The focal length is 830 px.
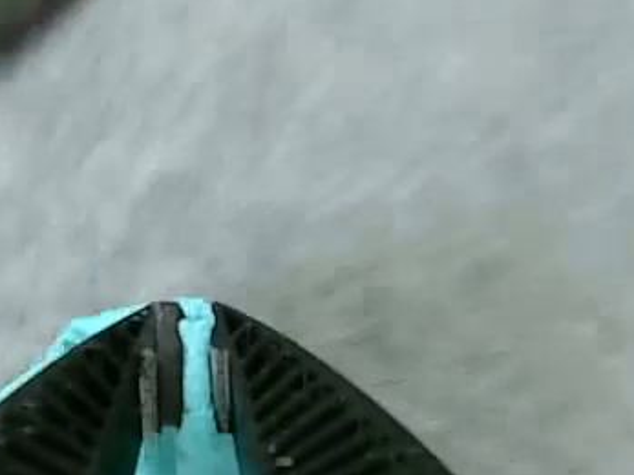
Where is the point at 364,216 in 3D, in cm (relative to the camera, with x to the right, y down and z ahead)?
(1.7, -0.8, 29.8)

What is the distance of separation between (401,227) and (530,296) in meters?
0.06

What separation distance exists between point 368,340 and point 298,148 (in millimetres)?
71

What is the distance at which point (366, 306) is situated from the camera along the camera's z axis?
0.975 ft

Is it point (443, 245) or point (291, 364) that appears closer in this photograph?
point (291, 364)

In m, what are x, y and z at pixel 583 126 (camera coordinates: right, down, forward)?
(0.099, -0.042, 0.324)

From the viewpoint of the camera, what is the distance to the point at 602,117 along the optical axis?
326 millimetres

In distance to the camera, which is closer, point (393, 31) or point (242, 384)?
point (242, 384)

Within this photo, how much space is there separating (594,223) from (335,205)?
10.1 cm

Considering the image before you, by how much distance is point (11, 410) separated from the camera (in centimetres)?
10.1

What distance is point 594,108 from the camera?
0.33m

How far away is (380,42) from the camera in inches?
11.83

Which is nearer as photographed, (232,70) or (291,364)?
(291,364)

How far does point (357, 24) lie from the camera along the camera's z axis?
0.977 feet

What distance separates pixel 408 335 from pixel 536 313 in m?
0.05

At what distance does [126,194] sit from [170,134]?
0.084 ft

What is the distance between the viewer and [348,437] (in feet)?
0.33

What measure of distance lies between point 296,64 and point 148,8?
5.5 centimetres

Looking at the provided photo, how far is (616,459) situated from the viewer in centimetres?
32.4

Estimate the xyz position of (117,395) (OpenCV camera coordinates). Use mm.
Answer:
(-26, 21, 108)

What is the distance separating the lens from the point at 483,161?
1.024 ft
